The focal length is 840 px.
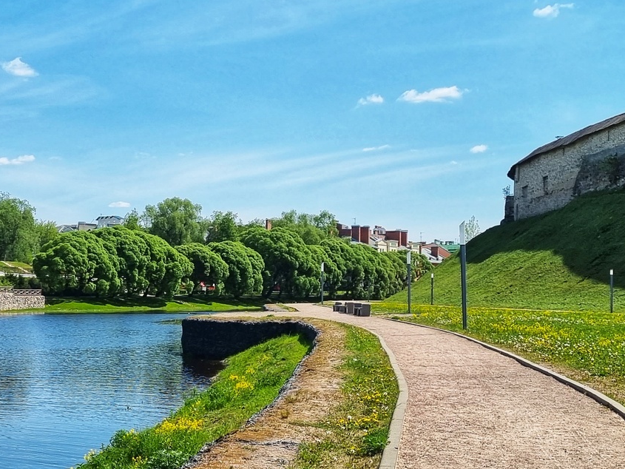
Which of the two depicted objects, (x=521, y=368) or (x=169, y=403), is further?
(x=169, y=403)

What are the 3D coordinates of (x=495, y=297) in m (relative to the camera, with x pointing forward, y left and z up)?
(70.72, -14.10, -4.94)

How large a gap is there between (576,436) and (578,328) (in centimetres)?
1923

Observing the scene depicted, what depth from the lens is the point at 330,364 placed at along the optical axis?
851 inches

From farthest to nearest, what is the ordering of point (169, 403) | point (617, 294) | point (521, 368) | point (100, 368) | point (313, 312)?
point (617, 294), point (313, 312), point (100, 368), point (169, 403), point (521, 368)

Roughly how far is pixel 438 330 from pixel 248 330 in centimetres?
1040

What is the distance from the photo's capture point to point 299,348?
98.3 ft

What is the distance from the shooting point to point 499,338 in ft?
92.7

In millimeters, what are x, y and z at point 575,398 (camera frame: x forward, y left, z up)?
(15672, -4435, -2827)

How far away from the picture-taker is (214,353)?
4033 centimetres

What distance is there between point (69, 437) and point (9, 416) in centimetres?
320

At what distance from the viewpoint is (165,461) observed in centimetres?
1225

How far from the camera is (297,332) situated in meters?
36.0

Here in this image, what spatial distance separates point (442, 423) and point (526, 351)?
11435mm

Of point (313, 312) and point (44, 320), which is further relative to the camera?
point (44, 320)

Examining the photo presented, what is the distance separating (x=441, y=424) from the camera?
42.5 ft

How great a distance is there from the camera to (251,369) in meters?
28.0

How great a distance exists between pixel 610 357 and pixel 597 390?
4860mm

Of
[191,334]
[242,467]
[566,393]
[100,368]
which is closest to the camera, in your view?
[242,467]

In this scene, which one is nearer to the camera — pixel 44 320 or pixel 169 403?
pixel 169 403

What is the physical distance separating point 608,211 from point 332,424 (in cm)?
7358

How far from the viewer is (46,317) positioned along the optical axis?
70.2 metres

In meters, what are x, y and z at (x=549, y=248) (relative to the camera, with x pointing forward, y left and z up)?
(79.34, -20.44, -1.22)
